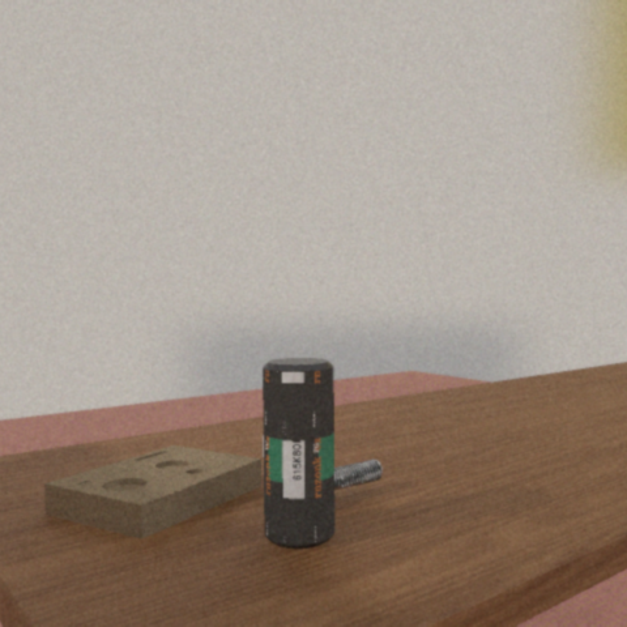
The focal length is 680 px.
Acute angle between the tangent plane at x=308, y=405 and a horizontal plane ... 90 deg
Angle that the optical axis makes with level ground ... 3 deg
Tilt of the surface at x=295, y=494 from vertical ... 0 deg
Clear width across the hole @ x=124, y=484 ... 1.4 in
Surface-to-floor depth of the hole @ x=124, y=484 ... 0.2 in
